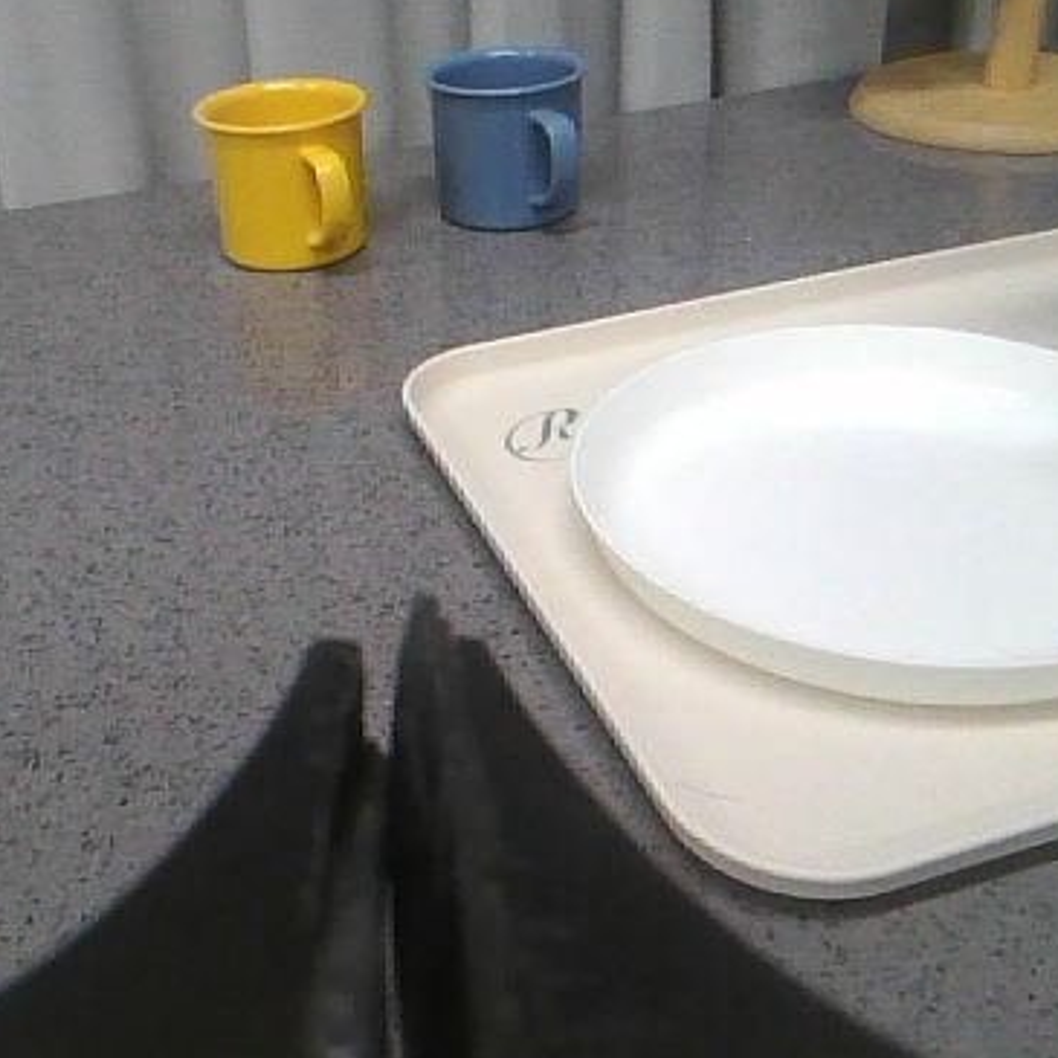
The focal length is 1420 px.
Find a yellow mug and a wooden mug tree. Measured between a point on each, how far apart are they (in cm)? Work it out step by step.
Yellow mug: at (282, 134), depth ~ 59.9 cm
Wooden mug tree: at (1024, 97), depth ~ 73.8 cm
Offset across the image ~ 37.4 cm
Depth offset = 73.8 - 59.9 = 13.9 cm
Distance = sqrt(offset across the image**2 + depth offset**2) = sqrt(37.4**2 + 13.9**2) = 39.9 cm
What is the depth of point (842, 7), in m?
0.82
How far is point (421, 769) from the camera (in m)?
0.10
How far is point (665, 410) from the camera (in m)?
0.47
